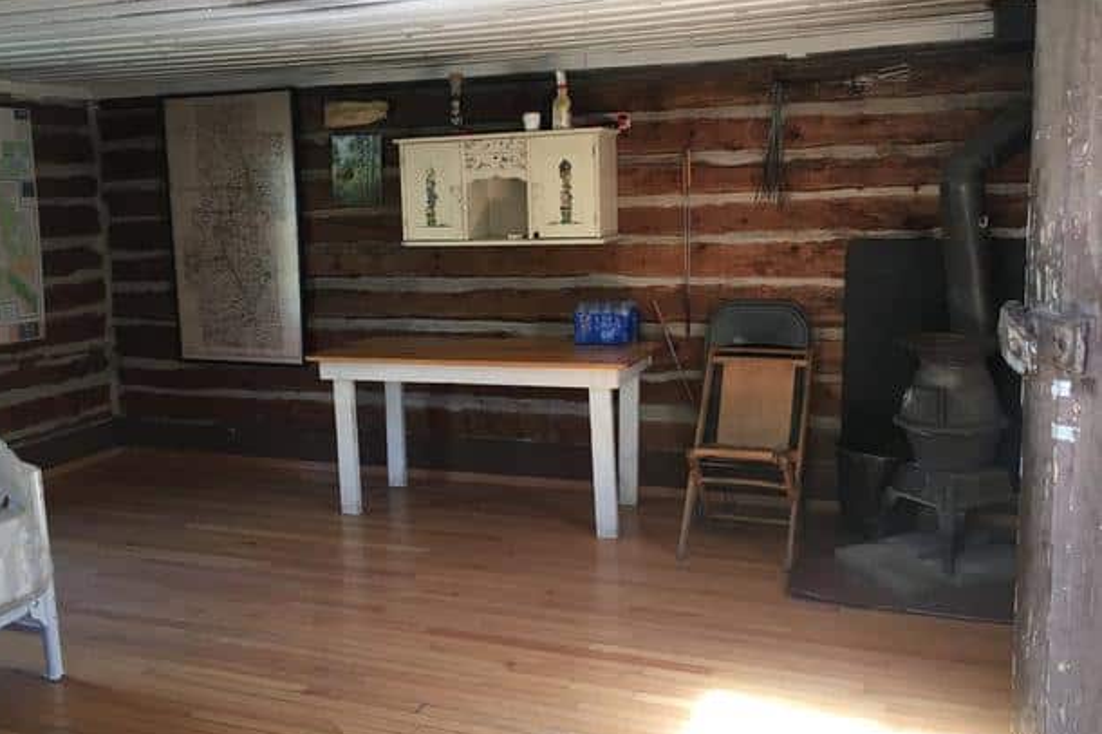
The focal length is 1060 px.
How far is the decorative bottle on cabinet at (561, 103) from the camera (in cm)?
535.9
